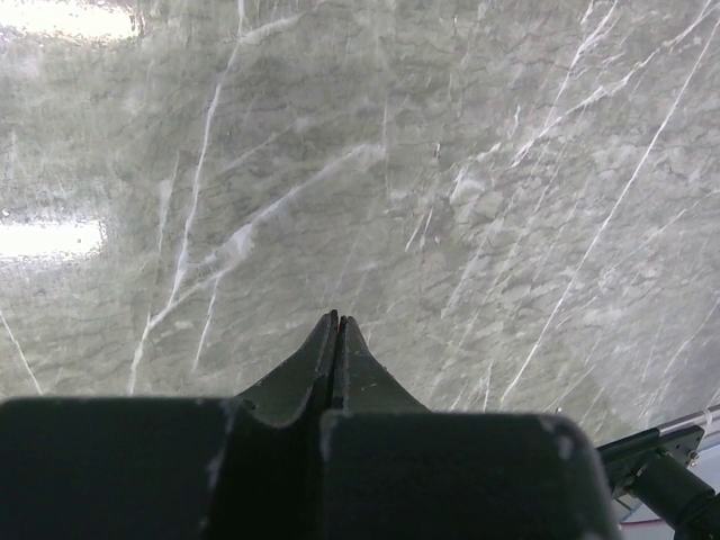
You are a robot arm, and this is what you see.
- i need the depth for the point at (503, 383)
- about 36.3 cm
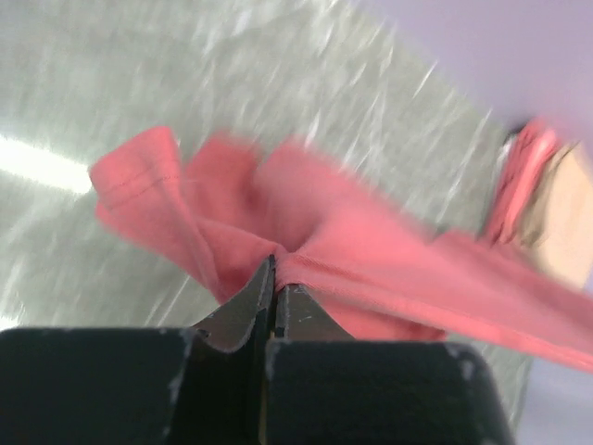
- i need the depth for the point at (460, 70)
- about 53.9 cm
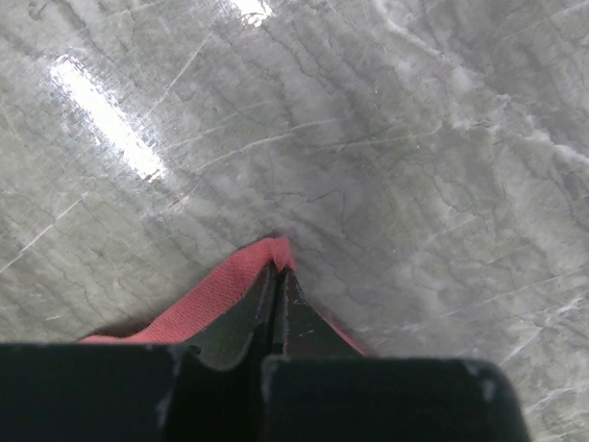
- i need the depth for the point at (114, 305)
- about 15.7 cm
